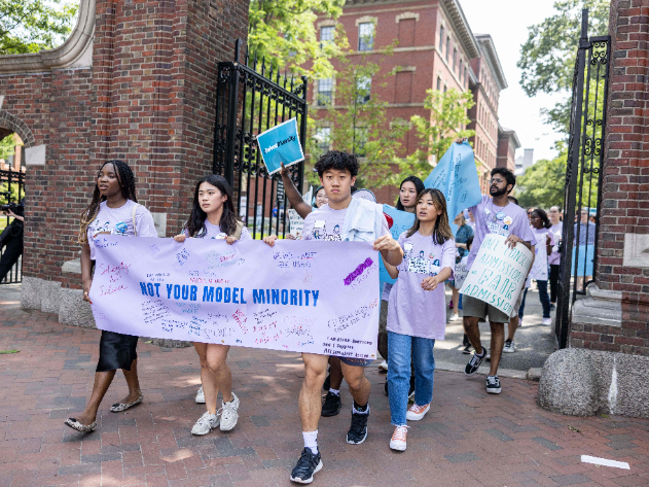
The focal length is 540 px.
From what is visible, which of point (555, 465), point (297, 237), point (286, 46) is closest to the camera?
point (555, 465)

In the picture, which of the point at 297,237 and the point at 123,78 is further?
the point at 123,78

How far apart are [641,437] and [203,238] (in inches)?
147

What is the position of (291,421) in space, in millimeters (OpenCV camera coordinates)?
(-256, 1387, 4218)

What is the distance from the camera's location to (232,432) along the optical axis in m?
3.93

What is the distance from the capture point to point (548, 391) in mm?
4765

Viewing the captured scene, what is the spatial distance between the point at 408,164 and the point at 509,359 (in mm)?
15294

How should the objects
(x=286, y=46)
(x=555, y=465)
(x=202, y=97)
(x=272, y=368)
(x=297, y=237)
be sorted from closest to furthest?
(x=555, y=465) < (x=297, y=237) < (x=272, y=368) < (x=202, y=97) < (x=286, y=46)

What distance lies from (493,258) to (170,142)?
163 inches

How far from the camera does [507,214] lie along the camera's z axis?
531cm

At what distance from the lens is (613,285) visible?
197 inches

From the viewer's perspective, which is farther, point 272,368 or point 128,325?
point 272,368

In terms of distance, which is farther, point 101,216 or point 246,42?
point 246,42

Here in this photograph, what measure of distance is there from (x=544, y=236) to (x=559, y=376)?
4.68 metres

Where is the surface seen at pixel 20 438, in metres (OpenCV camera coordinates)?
(-2.06, 1.32, 3.69)

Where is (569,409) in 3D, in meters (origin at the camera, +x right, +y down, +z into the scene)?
(2.12, 1.44, 4.67)

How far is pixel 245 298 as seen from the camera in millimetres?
3779

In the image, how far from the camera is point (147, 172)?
684 centimetres

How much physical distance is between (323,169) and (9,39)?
17211mm

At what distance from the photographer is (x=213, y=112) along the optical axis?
728 centimetres

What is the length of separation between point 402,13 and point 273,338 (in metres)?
33.0

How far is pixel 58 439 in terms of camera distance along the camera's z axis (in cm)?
371

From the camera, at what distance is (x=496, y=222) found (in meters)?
5.33
